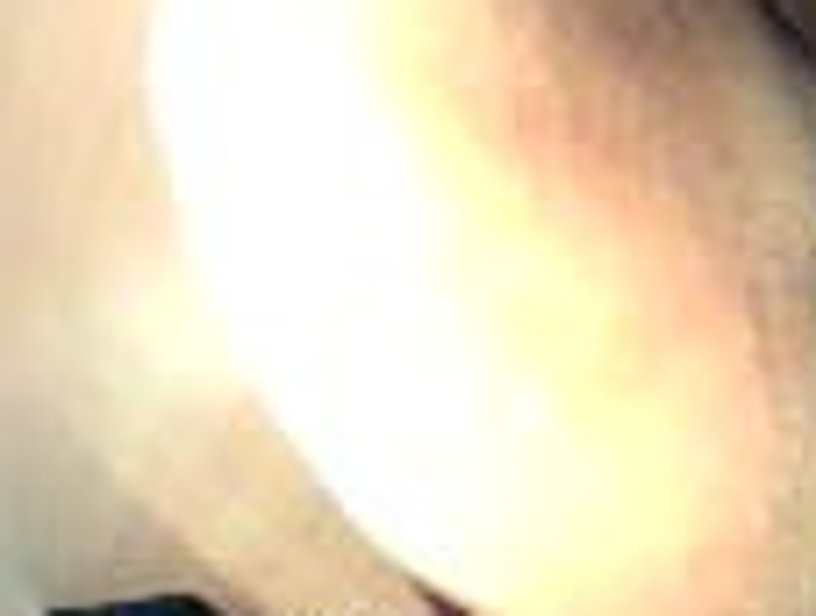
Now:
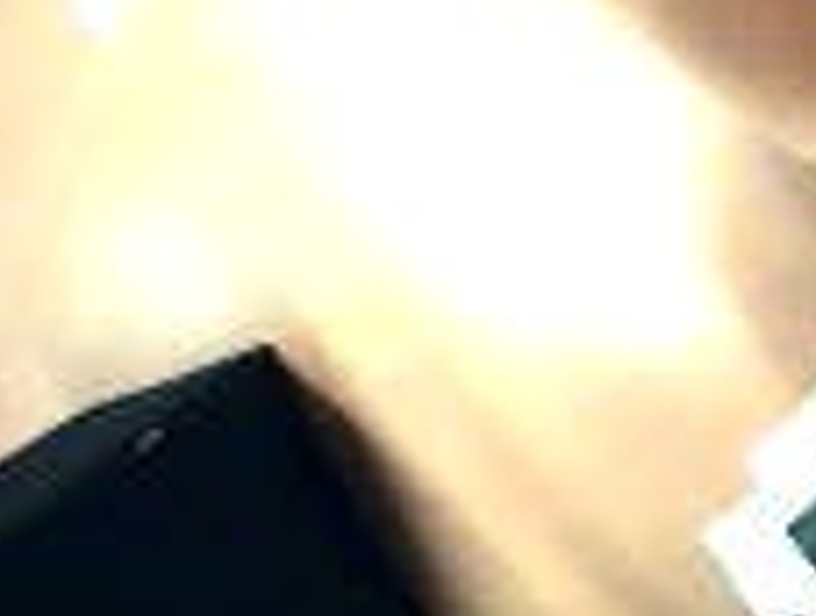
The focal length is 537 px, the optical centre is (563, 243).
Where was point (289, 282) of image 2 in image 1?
[177, 520]
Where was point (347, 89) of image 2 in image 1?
[115, 205]
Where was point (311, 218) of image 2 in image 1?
[158, 435]
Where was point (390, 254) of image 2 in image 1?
[296, 494]
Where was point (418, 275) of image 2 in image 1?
[358, 526]
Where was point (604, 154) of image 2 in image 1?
hidden
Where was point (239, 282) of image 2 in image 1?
[121, 512]
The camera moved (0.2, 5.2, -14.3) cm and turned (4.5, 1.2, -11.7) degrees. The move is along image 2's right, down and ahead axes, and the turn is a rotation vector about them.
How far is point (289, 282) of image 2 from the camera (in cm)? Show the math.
Same point in image 1: (177, 520)
Lens distortion: too large to triangulate
Depth ≈ 27.5 cm
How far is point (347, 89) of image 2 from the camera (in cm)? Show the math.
Same point in image 1: (115, 205)
Lens distortion: too large to triangulate
Depth ≈ 24.3 cm
